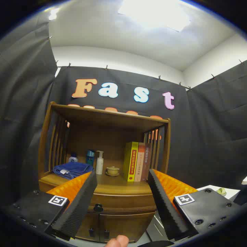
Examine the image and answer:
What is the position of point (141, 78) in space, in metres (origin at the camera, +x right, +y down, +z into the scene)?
(0.284, -0.815, 1.608)

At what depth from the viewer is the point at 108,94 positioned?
135.4cm

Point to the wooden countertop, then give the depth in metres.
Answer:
(120, 187), 0.471 metres

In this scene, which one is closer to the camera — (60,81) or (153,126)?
(153,126)

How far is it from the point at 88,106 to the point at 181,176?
1.530 metres

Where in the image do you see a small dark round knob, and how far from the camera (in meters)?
[98, 207], 0.312 meters

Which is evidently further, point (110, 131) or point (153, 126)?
point (110, 131)

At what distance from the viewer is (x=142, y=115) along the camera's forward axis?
52.90 inches

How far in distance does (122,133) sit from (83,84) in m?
1.015

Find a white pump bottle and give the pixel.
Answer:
(99, 162)

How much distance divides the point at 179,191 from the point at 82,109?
0.482 metres

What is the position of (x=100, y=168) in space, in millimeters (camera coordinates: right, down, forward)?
(-157, 337, 681)

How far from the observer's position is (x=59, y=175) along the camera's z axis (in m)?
0.454

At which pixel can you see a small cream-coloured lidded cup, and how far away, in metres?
(112, 170), 0.651 metres

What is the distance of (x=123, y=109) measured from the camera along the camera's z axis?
1.320 metres

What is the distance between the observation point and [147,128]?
2.298 ft

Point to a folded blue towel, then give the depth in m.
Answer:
[72,169], 0.486 m

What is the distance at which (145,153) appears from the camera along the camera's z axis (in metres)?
0.634

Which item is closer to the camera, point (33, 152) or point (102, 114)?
point (102, 114)

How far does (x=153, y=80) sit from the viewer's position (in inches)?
64.94

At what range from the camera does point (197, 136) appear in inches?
52.46

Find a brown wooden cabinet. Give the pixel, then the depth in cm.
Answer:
(113, 209), 33.4 cm

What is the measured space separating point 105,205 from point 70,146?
0.534 m
